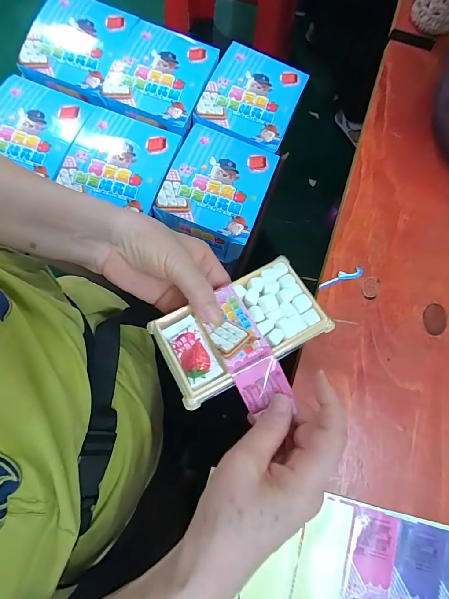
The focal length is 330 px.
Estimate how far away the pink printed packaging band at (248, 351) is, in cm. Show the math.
Edges: (227, 285), (292, 401)
Real size ≈ 10.7 cm
Apparent size = √((292 - 227)² + (401 - 285)²) = 133 px
Depth = focal length · real size / apparent size = 330 · 10.7 / 133 = 26.5 cm
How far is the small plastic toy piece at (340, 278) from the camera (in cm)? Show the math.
Edges: (319, 285), (363, 271)
Real size ≈ 4.6 cm
Apparent size = √((363 - 319)² + (285 - 271)²) = 46 px
Depth = focal length · real size / apparent size = 330 · 4.6 / 46 = 33.0 cm
